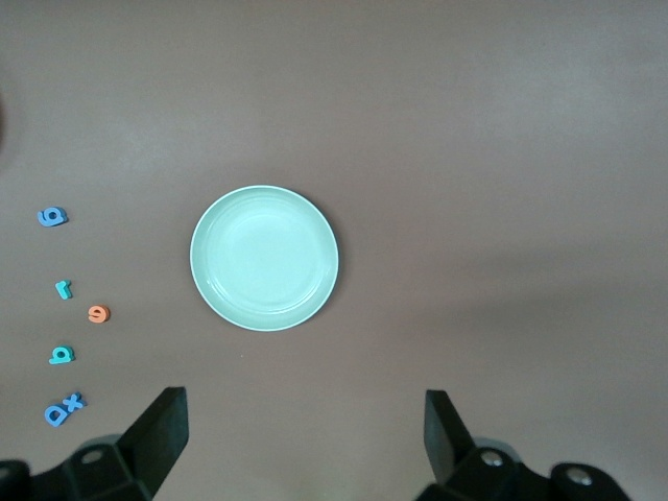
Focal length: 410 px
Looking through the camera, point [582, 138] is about 53.4 cm away.
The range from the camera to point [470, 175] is 54.3 cm.
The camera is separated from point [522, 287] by 57.0 cm.
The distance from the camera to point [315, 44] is 51.6 cm.
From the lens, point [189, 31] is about 51.4 cm away.
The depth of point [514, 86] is 52.3 cm.
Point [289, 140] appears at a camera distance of 53.7 cm.
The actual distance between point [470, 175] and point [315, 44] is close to 26.5 cm.
